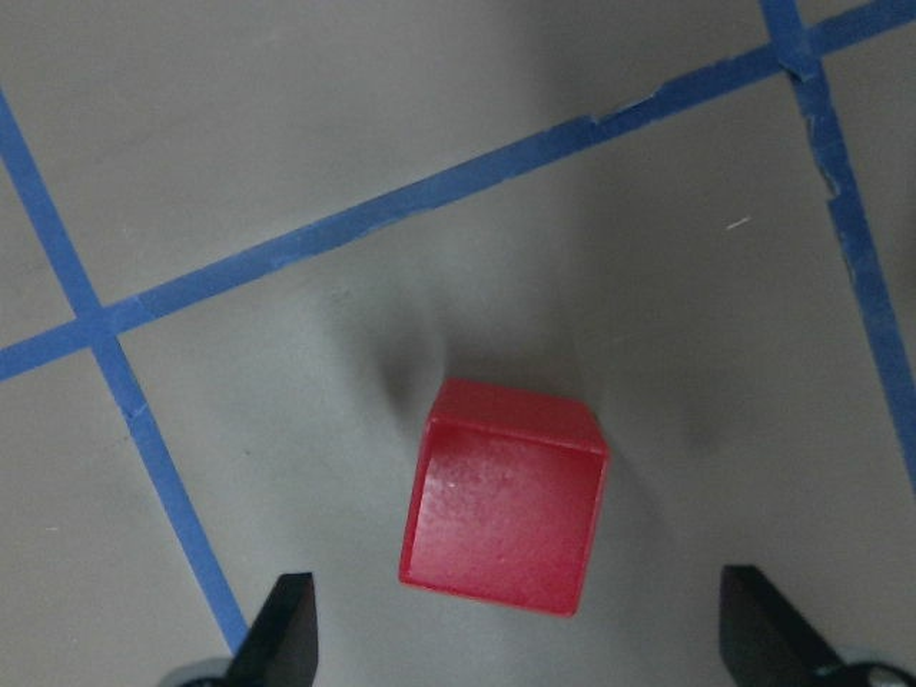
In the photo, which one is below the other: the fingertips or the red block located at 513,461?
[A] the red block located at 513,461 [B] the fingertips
[B] the fingertips
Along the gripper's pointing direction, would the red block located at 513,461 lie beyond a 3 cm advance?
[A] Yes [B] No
[B] No
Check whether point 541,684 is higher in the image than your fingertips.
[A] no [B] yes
[A] no
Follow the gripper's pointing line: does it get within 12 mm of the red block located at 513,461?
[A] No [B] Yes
[A] No
